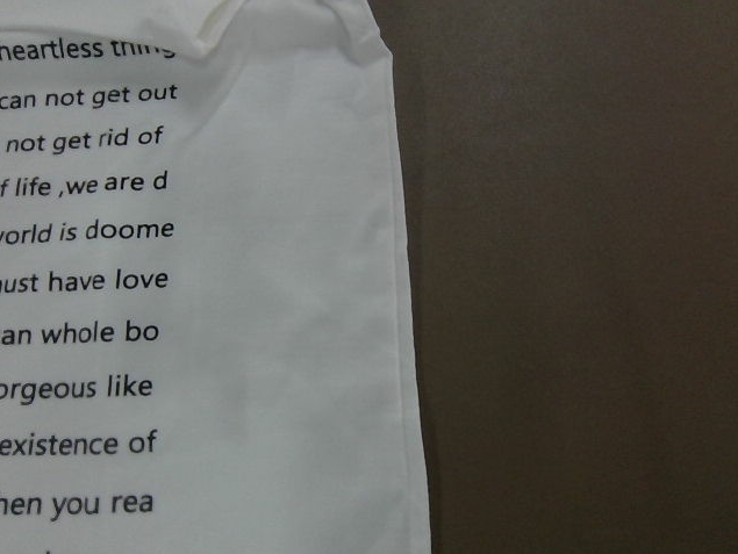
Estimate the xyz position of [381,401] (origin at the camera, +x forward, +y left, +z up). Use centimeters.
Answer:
(21.5, -0.5, -5.0)

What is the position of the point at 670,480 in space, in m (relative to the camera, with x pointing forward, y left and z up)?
(0.202, -0.114, -0.077)

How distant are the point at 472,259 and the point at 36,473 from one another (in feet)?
0.649

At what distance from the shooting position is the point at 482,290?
0.224m

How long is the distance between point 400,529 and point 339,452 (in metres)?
0.036

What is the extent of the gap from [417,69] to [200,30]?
105mm

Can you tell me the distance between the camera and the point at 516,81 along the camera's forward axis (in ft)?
0.800

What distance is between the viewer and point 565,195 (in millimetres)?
230

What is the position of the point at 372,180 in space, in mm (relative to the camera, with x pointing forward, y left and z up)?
(236, -2, 42)

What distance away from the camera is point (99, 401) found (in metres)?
0.220

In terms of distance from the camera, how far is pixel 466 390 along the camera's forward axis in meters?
0.215

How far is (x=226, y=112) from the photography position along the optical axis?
0.248 meters

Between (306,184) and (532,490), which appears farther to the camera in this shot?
(306,184)

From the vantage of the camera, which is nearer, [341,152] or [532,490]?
[532,490]

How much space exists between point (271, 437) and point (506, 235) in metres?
0.128

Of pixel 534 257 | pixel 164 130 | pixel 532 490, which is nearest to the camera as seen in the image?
pixel 532 490

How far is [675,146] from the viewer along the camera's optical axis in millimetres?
232

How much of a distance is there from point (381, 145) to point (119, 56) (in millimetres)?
132

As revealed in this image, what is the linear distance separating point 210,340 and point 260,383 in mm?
28

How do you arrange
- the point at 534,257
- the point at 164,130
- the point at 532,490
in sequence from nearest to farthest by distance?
the point at 532,490 < the point at 534,257 < the point at 164,130

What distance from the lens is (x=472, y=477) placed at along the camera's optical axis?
208 mm

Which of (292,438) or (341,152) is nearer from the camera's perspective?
(292,438)

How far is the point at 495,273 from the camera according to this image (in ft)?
0.737
